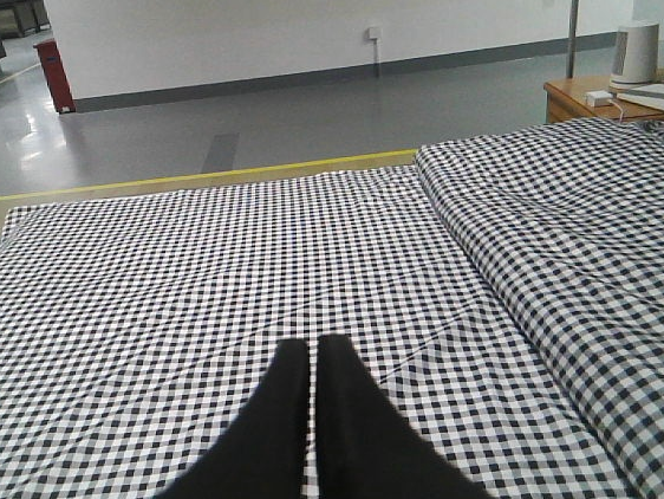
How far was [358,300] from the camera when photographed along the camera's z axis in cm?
96.3

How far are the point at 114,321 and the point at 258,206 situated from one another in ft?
1.545

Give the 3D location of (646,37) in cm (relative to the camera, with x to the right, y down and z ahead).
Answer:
(93.7, -63.3, 176.6)

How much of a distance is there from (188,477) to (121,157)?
3853 mm

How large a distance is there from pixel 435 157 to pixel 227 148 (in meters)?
2.388

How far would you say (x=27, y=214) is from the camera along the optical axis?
1.493 metres

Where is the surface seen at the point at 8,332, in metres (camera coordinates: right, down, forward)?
(-0.561, 0.145, 1.011)

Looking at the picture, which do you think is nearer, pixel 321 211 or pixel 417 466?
pixel 417 466

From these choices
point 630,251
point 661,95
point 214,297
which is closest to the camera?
point 630,251

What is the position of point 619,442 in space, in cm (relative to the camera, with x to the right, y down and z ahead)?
(29.0, 19.4, 61.1)

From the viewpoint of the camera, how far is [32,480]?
70.7 centimetres

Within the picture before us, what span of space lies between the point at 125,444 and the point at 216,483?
29.56 inches

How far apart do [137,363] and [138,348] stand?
0.040 meters

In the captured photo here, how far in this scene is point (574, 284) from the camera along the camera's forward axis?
0.802 metres

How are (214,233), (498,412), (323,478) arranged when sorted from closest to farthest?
(323,478)
(498,412)
(214,233)

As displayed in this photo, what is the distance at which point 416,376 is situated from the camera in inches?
30.95

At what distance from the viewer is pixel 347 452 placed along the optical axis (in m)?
0.077

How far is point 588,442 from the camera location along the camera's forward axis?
656 millimetres

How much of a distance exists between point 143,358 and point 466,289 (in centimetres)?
51.5

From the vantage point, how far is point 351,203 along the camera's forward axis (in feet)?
4.304

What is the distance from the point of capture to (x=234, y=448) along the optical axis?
0.079 meters

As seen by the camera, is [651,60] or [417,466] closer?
[417,466]

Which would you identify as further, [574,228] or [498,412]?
[574,228]
